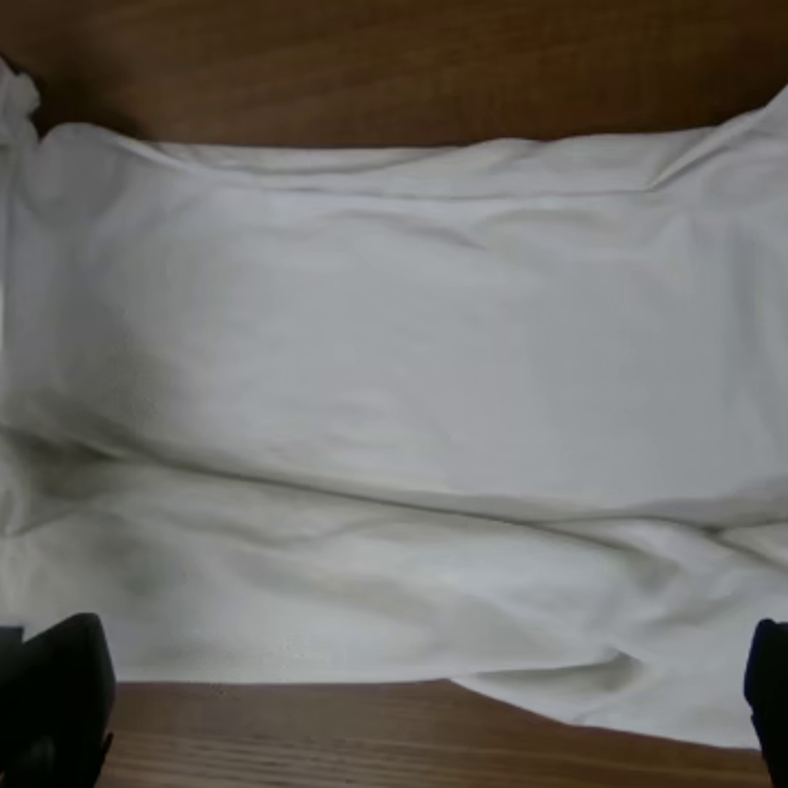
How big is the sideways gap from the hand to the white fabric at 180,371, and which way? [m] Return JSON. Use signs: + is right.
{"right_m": -0.148}
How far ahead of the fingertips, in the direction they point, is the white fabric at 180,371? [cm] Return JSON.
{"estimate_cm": 28.8}
